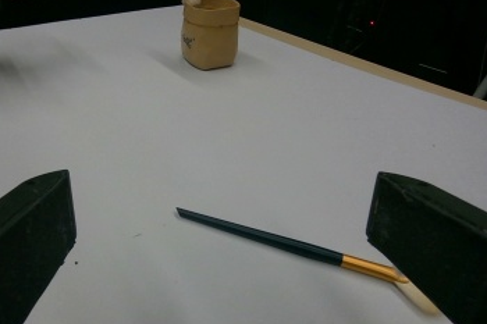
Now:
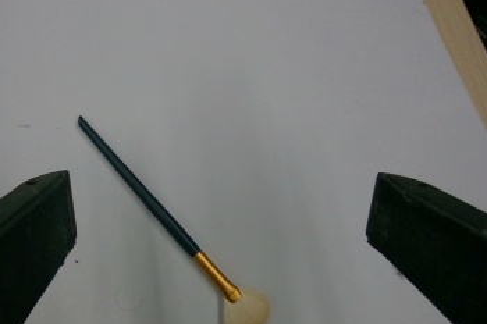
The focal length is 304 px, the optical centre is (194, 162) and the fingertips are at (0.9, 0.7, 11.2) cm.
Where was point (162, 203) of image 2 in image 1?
[282, 235]
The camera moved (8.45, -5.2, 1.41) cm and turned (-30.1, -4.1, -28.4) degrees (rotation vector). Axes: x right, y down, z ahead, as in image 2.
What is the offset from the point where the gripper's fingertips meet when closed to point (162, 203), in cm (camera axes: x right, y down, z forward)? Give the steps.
Same point in image 1: (282, 235)
Lens distortion: small
Corrected for the turn = (282, 235) rotated by (30.1, 4.1, 28.4) degrees = (297, 117)
Parallax in x = 297 - 162 = 135 px
Pixels from centre = 297 - 194 = 103 px
Depth = (focal length × move right - pixels from centre × move ahead) / parallax = (304 × 8.45 - 103 × 1.41) / 135 = (2568.8 - 145.23) / 135 = 2423.57 / 135 = 18.0 cm
Right of the camera = (x - centre x) × depth / focal length = (162 - 194) × 18.0 / 304 = -1.9 cm
Down from the camera = (y - centre y) × depth / focal length = (203 - 162) × 18.0 / 304 = 2.4 cm
From the fingertips = (right, down, depth) - fingertips = (-1.9, 2.4, 18.0) - (0.9, 0.7, 11.2) = (-2.8, 1.7, 6.8) cm
Would the fingertips close on that exact spot? no
